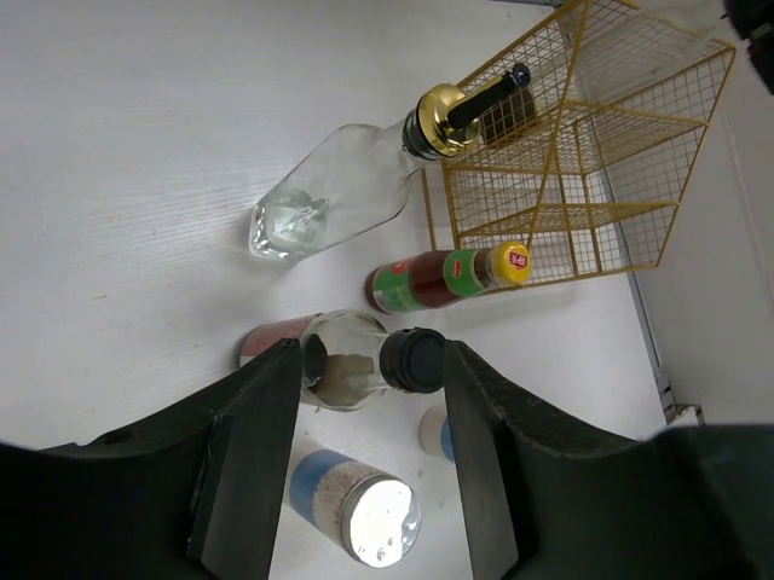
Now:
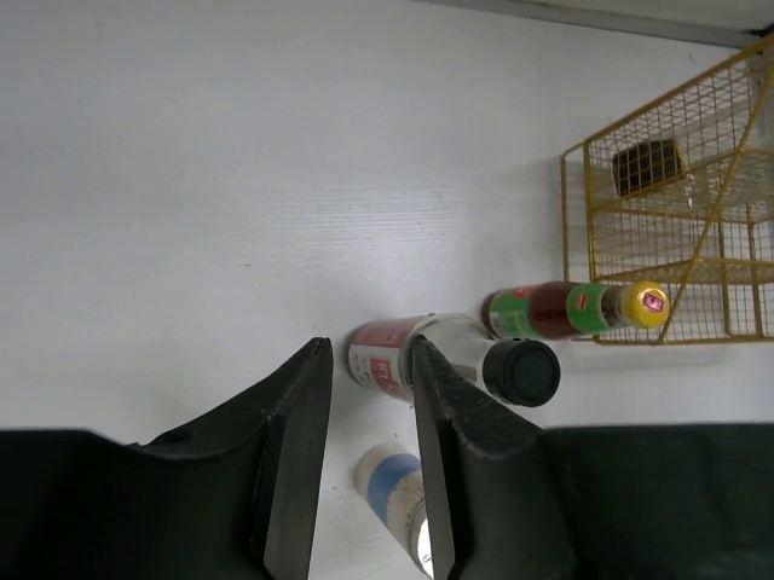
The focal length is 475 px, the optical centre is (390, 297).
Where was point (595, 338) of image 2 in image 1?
[473, 295]
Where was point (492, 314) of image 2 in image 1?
[376, 293]
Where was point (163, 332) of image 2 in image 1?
[15, 395]
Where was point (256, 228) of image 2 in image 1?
[104, 254]
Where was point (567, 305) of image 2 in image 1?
[444, 273]
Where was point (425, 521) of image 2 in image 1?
[353, 515]
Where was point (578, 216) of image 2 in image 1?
[436, 178]
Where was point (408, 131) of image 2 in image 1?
[253, 120]
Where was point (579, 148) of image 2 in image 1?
hidden
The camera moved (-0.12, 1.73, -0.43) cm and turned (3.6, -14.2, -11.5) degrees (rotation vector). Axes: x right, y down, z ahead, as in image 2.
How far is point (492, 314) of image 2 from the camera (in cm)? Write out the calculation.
Same point in image 1: (376, 293)
Lens distortion: small
With the camera's turn undone = (376, 293) rotated by (-3.6, 14.2, 11.5) degrees = (493, 332)
Disparity in y = 332 − 314 = 18 px
Pixels from centre = 332 − 297 = 35 px
Depth = (focal length × move down − pixels from centre × move ahead) / disparity = (475 × 1.73 − 35 × (-0.43)) / 18 = (821.75 − (-15.05)) / 18 = 836.8 / 18 = 46.5 cm
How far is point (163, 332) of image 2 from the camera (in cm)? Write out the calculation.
Same point in image 1: (15, 395)
Lens distortion: small
With the camera's turn undone = (15, 395) rotated by (-3.6, 14.2, 11.5) degrees = (162, 354)
Disparity in y = 354 − 332 = 22 px
Pixels from centre = 354 − 297 = 57 px
Depth = (focal length × move down − pixels from centre × move ahead) / disparity = (475 × 1.73 − 57 × (-0.43)) / 22 = (821.75 − (-24.51)) / 22 = 846.26 / 22 = 38.5 cm
